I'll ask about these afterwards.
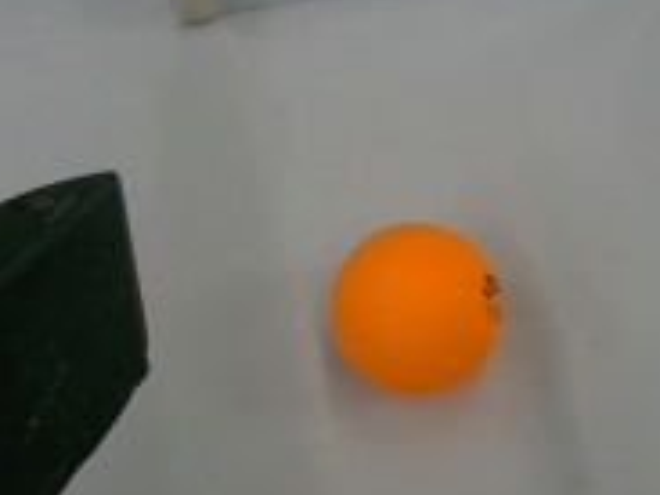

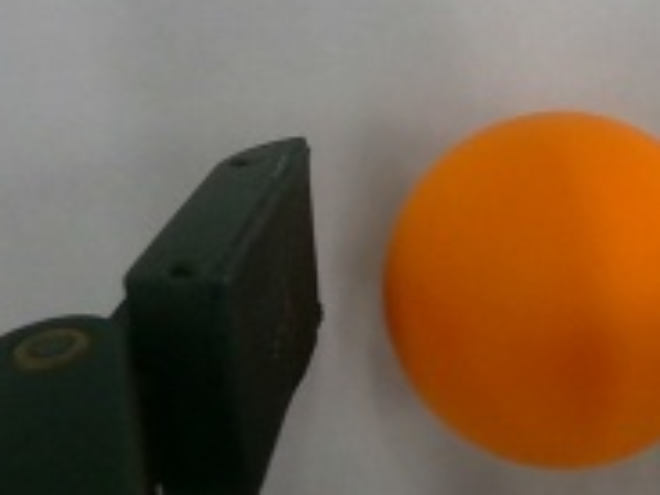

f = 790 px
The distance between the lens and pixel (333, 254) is 4.4 in.
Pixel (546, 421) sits 3.1 in from the camera.
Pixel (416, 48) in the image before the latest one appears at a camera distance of 9.6 in.
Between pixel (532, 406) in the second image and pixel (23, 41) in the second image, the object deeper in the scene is pixel (23, 41) in the second image.
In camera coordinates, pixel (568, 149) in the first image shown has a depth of 8.7 in.
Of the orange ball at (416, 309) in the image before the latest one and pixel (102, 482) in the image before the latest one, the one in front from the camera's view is the orange ball at (416, 309) in the image before the latest one.
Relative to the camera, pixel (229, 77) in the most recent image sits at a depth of 4.5 in.
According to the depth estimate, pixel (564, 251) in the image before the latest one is 8.2 in from the camera.
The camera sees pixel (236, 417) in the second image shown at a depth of 2.8 in.
